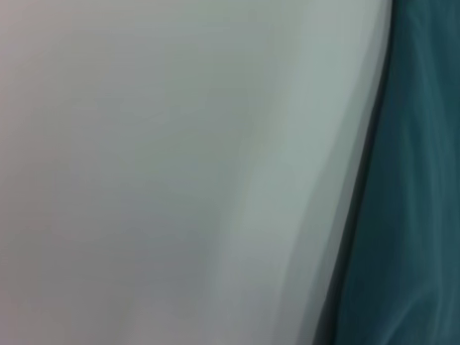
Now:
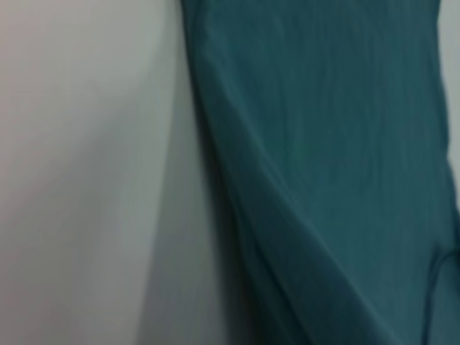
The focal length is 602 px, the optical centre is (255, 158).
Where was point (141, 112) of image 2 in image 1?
[357, 83]
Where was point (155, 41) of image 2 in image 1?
[372, 22]
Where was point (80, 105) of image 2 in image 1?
[320, 66]
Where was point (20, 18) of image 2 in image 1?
out of view
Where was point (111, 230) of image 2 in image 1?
[330, 178]
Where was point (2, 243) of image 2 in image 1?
[265, 166]
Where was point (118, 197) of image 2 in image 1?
[336, 152]
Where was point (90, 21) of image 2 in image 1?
out of view
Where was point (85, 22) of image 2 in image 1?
out of view
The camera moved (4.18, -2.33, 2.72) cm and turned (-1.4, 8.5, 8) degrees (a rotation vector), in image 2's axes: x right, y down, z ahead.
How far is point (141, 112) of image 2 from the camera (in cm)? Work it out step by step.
Same point in image 1: (357, 83)
Lens distortion: small
Corrected for the turn = (357, 83) rotated by (1.4, -8.5, -8) degrees = (255, 62)
Parallax in x = 255 − 141 = 114 px
Pixels from centre = 255 − 255 = 0 px
Depth = (focal length × move right − pixels from centre × move ahead) ÷ parallax = (602 × 4.18 − 0 × 2.72) ÷ 114 = (2516.36 − 0) ÷ 114 = 2516.36 ÷ 114 = 22.1 cm
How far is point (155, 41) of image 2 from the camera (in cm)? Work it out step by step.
Same point in image 1: (372, 22)
Lens distortion: small
Corrected for the turn = (372, 22) rotated by (1.4, -8.5, -8) degrees = (261, 0)
Parallax in x = 261 − 155 = 106 px
Pixels from centre = 261 − 255 = 6 px
Depth = (focal length × move right − pixels from centre × move ahead) ÷ parallax = (602 × 4.18 − 6 × 2.72) ÷ 106 = (2516.36 − 16.32) ÷ 106 = 2500.04 ÷ 106 = 23.6 cm
